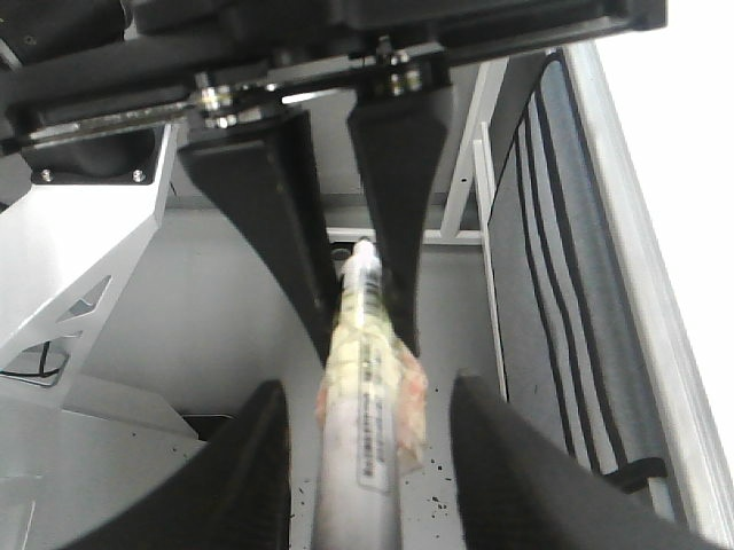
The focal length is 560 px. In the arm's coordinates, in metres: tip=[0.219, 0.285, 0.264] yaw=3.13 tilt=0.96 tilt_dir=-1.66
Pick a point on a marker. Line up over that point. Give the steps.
Marker: at (367, 391)
Spot straight below the gripper: (375, 415)
Gap right in the image ≈ -0.003 m
Gap up in the image ≈ 0.000 m
Image right, in the arm's axes = (cos(yaw), sin(yaw)) = (cos(3.13), sin(3.13)) = (-1.000, 0.012)
Image up, in the arm's axes = (-sin(yaw), cos(yaw)) = (-0.012, -1.000)
Move = gap right × image right + gap up × image up = -0.003 × (-1.000, 0.012) + 0.000 × (-0.012, -1.000) = (0.003, 0.000) m
Goal = tip + move = (0.219, 0.285) + (0.003, 0.000) = (0.222, 0.285) m
Distance to move = √(0.003² + 0.000²) = 0.003 m
Lined up before the move (within 0.02 m)? 0.003 < 0.02, so yes
